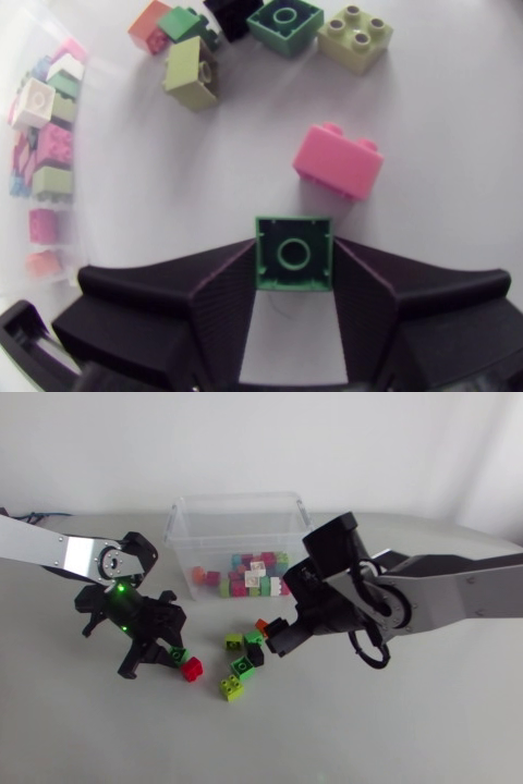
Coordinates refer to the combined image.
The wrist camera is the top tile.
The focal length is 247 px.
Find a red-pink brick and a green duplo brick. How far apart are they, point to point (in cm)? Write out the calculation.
Red-pink brick: at (336, 162), depth ≈ 9.3 cm
Green duplo brick: at (294, 253), depth ≈ 9.9 cm
Gap in the image plane ≈ 4.1 cm
Depth gap = 9.9 − 9.3 = 0.6 cm
Distance = √(gap in the image plane² + depth gap²) = √(4.1² + 0.6²) = 4.1 cm
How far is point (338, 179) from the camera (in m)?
0.092
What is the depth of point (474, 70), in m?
0.121
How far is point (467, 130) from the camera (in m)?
0.117
